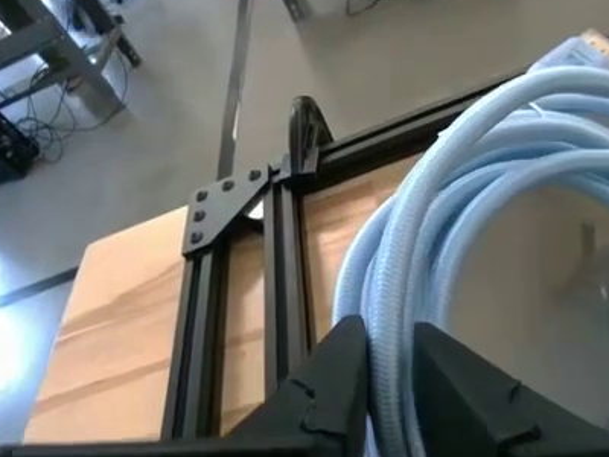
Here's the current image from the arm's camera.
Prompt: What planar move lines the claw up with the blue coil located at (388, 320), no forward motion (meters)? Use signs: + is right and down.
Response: (-0.001, -0.006)

